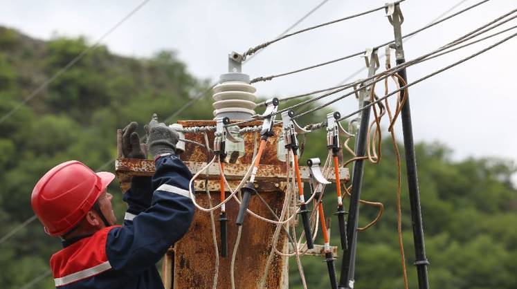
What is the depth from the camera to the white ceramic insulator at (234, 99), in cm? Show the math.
Opposite edges: (212, 104), (256, 104)
Physical span parallel to the image plane ≈ 23.9 cm
Apparent span = 256 - 212 = 44 px
Focal length ≈ 1660 px
Depth = focal length × physical span / apparent span = 1660 × 23.9 / 44 = 901.7 cm
